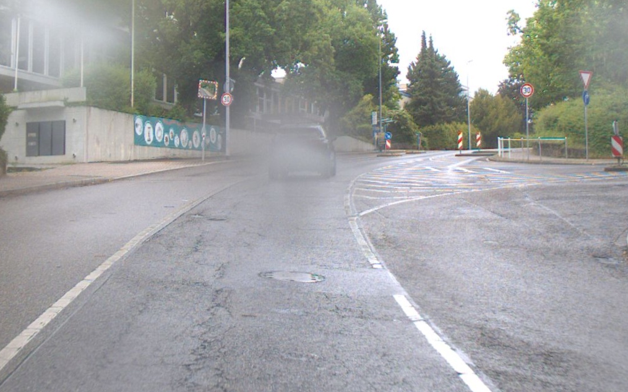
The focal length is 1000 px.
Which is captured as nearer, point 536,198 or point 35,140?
point 536,198

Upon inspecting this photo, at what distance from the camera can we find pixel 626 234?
1550cm

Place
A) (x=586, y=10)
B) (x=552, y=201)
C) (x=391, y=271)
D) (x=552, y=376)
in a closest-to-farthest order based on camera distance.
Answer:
(x=552, y=376)
(x=391, y=271)
(x=552, y=201)
(x=586, y=10)

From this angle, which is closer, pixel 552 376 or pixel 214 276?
pixel 552 376

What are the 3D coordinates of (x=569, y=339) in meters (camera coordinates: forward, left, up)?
(8.19, -2.02, -1.08)

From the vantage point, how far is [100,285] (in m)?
9.76

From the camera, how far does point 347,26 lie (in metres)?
78.9

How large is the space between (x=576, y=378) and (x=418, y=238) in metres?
7.83

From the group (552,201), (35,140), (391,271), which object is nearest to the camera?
(391,271)

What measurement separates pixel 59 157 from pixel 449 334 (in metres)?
38.9

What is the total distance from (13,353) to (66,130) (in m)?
40.1

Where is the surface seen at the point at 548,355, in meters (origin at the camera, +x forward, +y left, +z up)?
(7.49, -1.70, -1.10)

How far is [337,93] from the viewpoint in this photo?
7806 centimetres

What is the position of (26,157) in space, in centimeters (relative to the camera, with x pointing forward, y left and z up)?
(4557, 1332, 166)

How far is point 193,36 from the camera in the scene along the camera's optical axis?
57013 mm

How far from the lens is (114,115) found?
46628 millimetres

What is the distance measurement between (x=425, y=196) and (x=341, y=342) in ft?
48.6

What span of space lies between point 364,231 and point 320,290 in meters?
5.57

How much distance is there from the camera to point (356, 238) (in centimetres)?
1486

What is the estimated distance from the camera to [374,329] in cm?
819

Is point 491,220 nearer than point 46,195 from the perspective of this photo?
Yes

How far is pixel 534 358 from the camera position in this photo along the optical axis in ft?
24.1

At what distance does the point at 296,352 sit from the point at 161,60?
48.5 m
